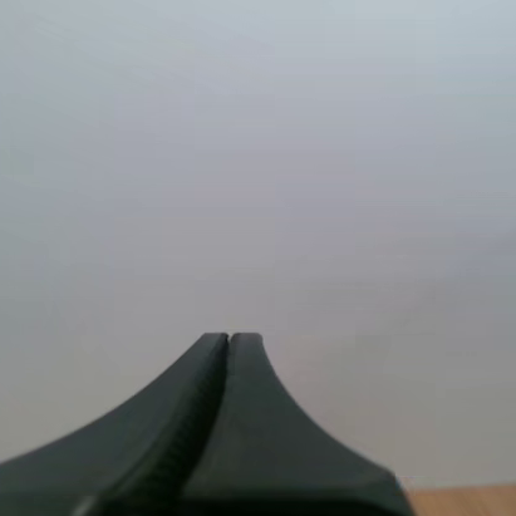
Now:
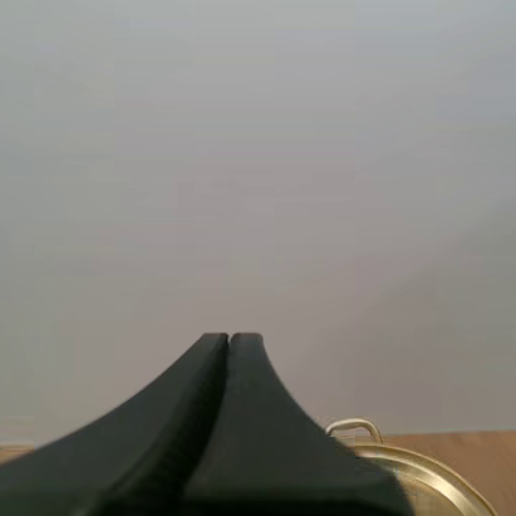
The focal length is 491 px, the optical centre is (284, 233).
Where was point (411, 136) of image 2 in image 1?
[342, 228]
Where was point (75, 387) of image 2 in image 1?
[14, 447]
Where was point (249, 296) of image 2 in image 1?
hidden
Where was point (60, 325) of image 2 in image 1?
[4, 387]
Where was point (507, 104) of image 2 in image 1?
[426, 206]
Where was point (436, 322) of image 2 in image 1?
[359, 391]
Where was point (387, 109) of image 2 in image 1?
[322, 205]
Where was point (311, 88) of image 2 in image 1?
[257, 183]
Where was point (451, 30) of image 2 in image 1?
[380, 142]
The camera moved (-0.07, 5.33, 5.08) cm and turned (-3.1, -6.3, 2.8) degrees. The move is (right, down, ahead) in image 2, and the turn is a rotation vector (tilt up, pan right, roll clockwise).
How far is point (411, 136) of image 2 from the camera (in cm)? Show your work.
Same point in image 1: (342, 228)
Lens distortion: small
Without the rotation = (342, 228) rotated by (3.1, 6.3, -2.8) degrees = (397, 197)
Shift in y = 197 - 136 = 61 px
Pixels from centre = 197 - 233 = -36 px
Depth = (focal length × move down - pixels from centre × move ahead) / shift = (491 × 5.33 - (-36) × 5.08) / 61 = (2617.03 - (-182.88)) / 61 = 2799.91 / 61 = 45.9 cm
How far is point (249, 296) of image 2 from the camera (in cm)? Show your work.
Same point in image 1: hidden, so can't triangulate
Depth by eye ≈ 49.7 cm
